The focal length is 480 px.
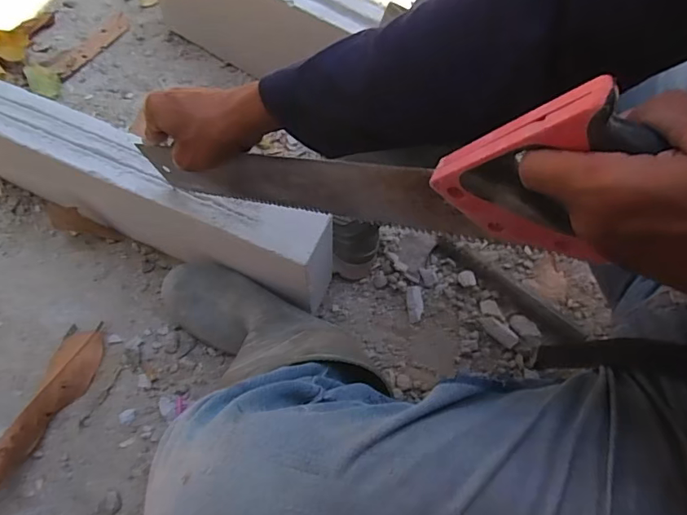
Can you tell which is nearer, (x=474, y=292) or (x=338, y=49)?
(x=338, y=49)

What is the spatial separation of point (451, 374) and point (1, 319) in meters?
0.64

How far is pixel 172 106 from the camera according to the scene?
406 millimetres

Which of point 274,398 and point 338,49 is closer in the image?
point 274,398

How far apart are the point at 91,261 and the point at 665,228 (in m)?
0.74

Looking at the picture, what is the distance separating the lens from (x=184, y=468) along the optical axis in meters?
0.22

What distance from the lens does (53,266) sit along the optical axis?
0.72 m

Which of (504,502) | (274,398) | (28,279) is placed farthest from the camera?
(28,279)

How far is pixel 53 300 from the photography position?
0.69 metres

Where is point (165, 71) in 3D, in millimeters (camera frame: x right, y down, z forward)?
(-349, -365, 933)

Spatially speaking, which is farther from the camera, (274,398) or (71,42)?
(71,42)

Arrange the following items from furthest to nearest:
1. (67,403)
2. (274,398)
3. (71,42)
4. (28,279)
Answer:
(71,42) > (28,279) > (67,403) > (274,398)

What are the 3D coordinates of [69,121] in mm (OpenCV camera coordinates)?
(-351, -175, 605)

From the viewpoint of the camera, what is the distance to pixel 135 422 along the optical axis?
2.009 ft

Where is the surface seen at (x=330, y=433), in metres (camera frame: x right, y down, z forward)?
(-0.006, 0.084, 0.230)

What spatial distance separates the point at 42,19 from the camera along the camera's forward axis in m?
0.97

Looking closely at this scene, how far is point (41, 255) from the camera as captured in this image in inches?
28.78

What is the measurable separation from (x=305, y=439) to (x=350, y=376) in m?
0.12

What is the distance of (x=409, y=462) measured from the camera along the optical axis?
0.23m

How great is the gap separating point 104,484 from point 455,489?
1.731 ft

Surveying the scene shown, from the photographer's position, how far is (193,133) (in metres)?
0.40

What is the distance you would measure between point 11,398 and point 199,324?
0.27 meters

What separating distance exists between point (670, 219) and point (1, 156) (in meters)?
0.90
